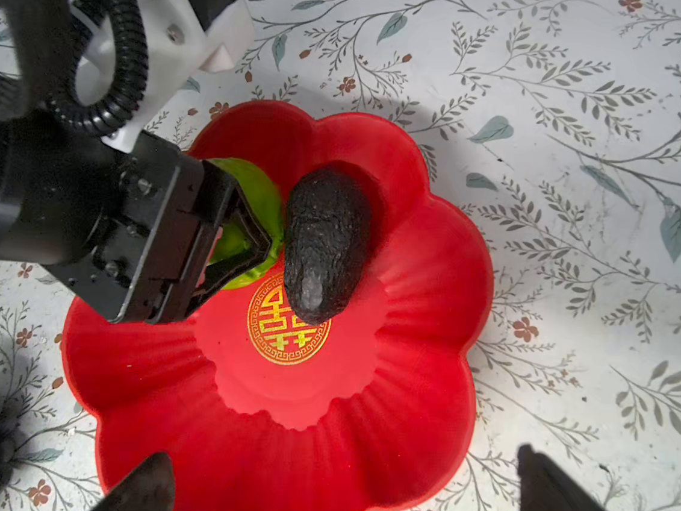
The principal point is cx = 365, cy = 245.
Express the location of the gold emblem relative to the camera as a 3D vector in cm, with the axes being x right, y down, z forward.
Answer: [-4.2, 6.0, 27.6]
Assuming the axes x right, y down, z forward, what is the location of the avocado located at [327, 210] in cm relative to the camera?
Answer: [-1.3, -1.9, 23.9]
